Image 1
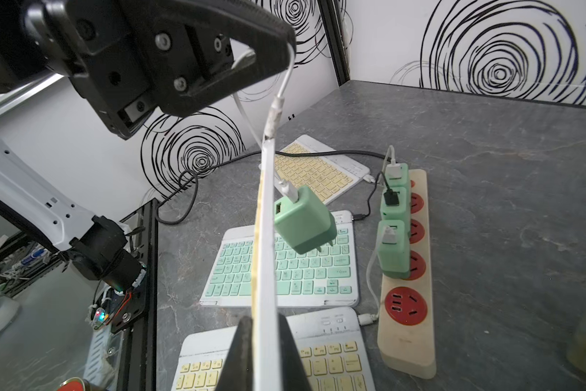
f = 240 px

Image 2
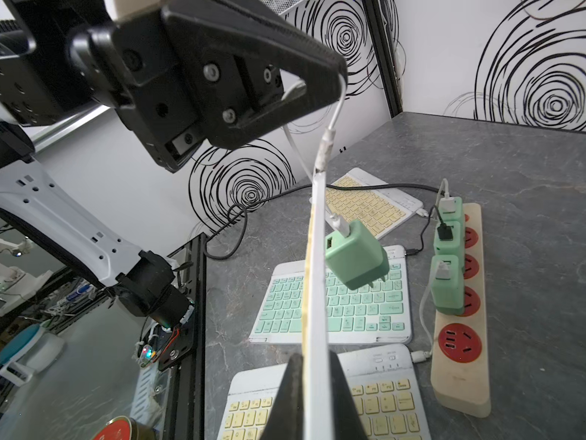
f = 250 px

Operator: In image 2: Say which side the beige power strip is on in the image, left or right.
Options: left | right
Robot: right
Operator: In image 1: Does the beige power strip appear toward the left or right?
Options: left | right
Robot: right
